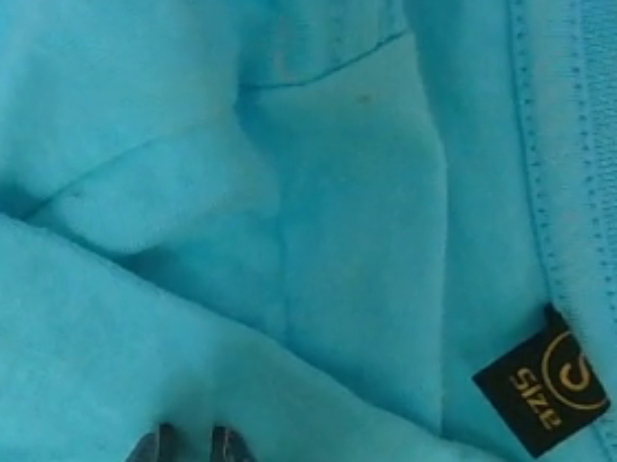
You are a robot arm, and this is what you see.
The camera sees the teal t-shirt seen at (186, 113) at a depth of 13.1 cm.
The breadth of the black size label seen at (545, 387) is about 1.5 cm.
The distance between the lens and the black size label seen at (545, 387) is 13.7 cm.
